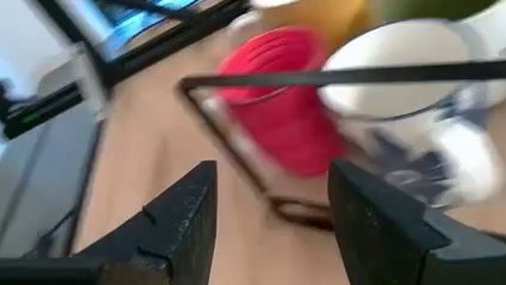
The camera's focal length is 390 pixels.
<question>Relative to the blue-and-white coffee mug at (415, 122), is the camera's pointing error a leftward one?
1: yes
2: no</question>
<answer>1</answer>
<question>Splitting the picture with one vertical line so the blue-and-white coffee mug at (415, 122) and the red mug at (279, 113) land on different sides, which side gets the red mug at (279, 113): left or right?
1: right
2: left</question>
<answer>2</answer>
